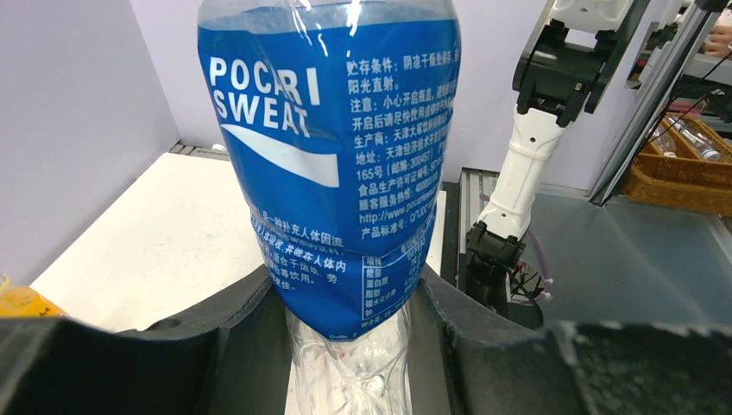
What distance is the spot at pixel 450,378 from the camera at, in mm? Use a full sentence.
The z-distance from the camera to the spot at pixel 450,378 is 64 mm.

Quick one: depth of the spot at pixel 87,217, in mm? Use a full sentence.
The distance between the camera and the spot at pixel 87,217 comes out to 745 mm.

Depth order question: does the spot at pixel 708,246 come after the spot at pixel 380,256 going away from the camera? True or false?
true

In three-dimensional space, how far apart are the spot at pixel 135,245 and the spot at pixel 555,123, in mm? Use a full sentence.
The distance of the spot at pixel 135,245 from the spot at pixel 555,123 is about 733 mm.

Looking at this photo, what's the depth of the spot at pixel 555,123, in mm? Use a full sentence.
From the viewpoint of this photo, the spot at pixel 555,123 is 410 mm away.

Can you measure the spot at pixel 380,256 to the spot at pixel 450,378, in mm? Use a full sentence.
The segment joining the spot at pixel 380,256 and the spot at pixel 450,378 has a length of 30 mm.

